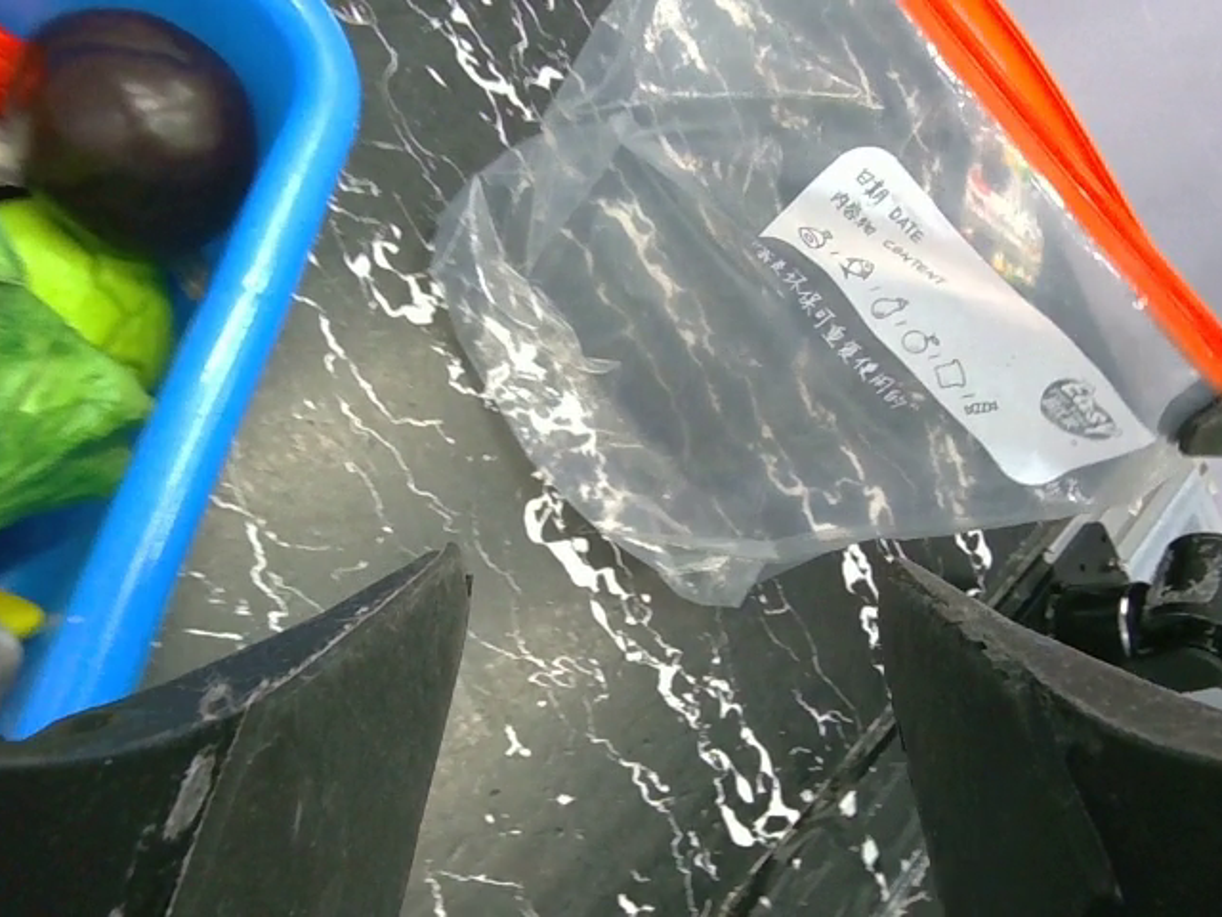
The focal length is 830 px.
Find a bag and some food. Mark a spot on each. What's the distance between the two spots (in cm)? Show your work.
Bag: pixel (820, 348), depth: about 30.7 cm
Food: pixel (128, 104), depth: about 21.2 cm
Offset across the image: about 20.2 cm
Depth offset = 30.7 - 21.2 = 9.5 cm
Straight-line distance = sqrt(offset across the image^2 + depth offset^2) = sqrt(20.2^2 + 9.5^2) = 22.3 cm
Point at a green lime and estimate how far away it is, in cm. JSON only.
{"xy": [100, 285], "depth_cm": 23.9}
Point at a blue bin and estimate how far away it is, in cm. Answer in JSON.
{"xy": [100, 597], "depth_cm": 17.9}
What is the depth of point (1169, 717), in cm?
7.7
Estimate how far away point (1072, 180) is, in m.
0.234
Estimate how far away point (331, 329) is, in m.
0.342
